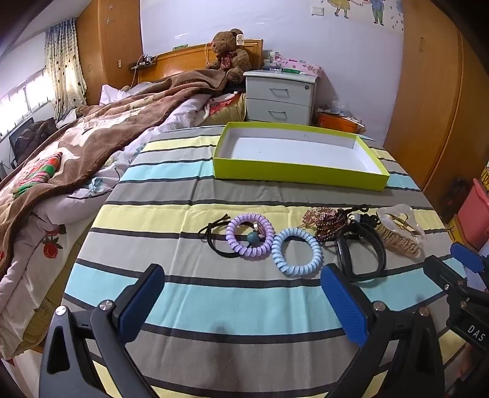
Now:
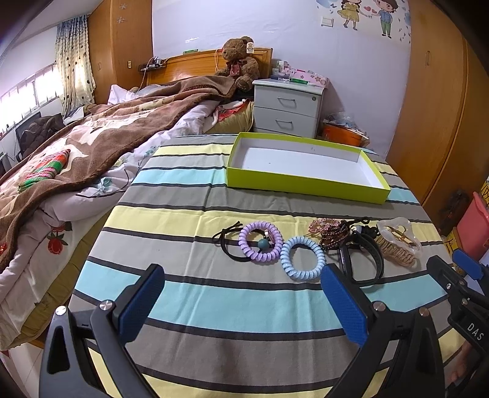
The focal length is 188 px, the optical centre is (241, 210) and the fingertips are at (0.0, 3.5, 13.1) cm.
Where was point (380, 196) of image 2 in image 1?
[379, 182]
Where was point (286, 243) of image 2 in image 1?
[277, 236]
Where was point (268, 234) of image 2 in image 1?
[258, 226]
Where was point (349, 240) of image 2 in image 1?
[347, 230]
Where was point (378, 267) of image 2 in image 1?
[380, 259]
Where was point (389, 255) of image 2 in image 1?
[391, 245]
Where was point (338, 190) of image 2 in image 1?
[334, 177]
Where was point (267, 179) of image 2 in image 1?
[257, 168]
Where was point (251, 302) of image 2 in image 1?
[241, 302]
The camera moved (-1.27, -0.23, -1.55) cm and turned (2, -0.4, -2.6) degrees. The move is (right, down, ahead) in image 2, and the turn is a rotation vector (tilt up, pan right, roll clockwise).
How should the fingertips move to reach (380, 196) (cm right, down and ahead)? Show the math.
In image 1: (379, 182)
Lens distortion: too large to triangulate
Depth ≈ 25.3 cm
Right of the camera ≈ 23.3 cm
Down from the camera ≈ -2.4 cm
Offset = (right, down, depth) - fingertips = (23.3, -2.4, 25.3) - (0.0, 3.5, 13.1) = (23.3, -5.9, 12.2) cm
Is that point where the fingertips would close? no
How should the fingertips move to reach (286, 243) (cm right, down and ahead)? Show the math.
In image 1: (277, 236)
Lens distortion: small
Without the rotation = (277, 236) rotated by (-2, 0.4, 2.6) degrees = (277, 244)
Parallax in x = 277 - 286 = -9 px, too small to triangulate
Depth ≈ 20.1 cm
Right of the camera = (x - centre x) * depth / focal length = (286 - 241) * 20.1 / 188 = 4.8 cm
Down from the camera = (y - centre y) * depth / focal length = (243 - 210) * 20.1 / 188 = 3.5 cm
Offset = (right, down, depth) - fingertips = (4.8, 3.5, 20.1) - (0.0, 3.5, 13.1) = (4.8, 0.0, 7.0) cm
Is that point where the fingertips would close? no
